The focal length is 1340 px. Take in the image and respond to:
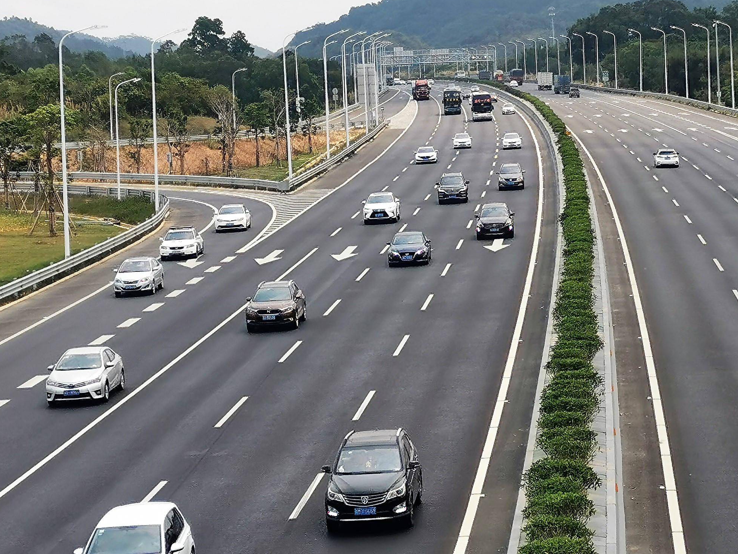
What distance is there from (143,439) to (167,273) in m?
28.1

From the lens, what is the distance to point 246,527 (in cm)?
2651

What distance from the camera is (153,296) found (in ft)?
180

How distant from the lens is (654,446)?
3034 centimetres

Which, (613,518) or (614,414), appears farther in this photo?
(614,414)

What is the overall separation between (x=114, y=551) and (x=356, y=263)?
37639 millimetres

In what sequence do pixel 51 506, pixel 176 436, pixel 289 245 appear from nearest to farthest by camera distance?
pixel 51 506 < pixel 176 436 < pixel 289 245

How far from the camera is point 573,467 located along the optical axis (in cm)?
2541

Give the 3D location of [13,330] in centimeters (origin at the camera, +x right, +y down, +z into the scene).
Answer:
(-1286, 193, 4921)

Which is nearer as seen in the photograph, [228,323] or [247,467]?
[247,467]

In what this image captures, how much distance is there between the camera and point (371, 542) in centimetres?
2535

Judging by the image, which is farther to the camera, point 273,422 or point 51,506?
point 273,422

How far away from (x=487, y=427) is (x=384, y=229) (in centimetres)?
3777

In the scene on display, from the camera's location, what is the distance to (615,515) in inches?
959

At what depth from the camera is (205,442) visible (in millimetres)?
32844

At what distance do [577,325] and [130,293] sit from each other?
2262 centimetres

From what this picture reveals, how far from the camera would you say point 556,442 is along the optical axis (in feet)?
89.4

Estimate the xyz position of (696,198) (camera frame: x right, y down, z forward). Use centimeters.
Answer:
(1777, -427, 7210)

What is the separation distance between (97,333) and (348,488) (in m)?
23.8

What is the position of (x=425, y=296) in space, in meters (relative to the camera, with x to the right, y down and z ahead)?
(2.14, 0.73, 50.88)

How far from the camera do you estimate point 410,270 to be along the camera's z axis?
5688 centimetres

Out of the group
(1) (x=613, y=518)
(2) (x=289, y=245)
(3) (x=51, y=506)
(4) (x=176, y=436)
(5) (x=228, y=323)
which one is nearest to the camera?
(1) (x=613, y=518)

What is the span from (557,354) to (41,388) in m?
15.4
